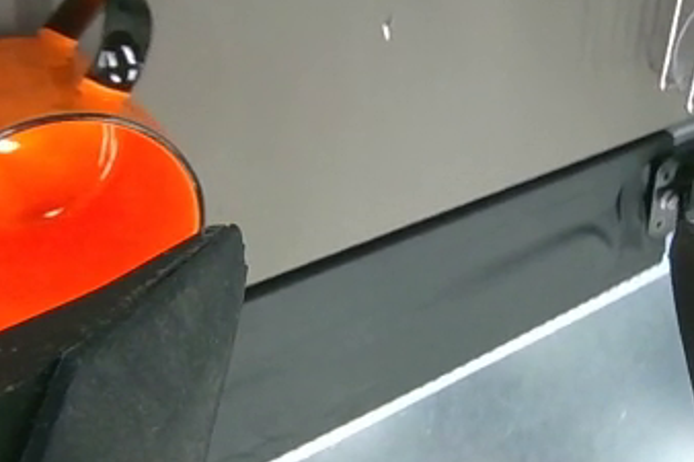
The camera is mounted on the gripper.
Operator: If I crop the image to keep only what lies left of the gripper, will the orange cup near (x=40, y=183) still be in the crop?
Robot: yes
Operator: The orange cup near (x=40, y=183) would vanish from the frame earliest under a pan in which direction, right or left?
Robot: right
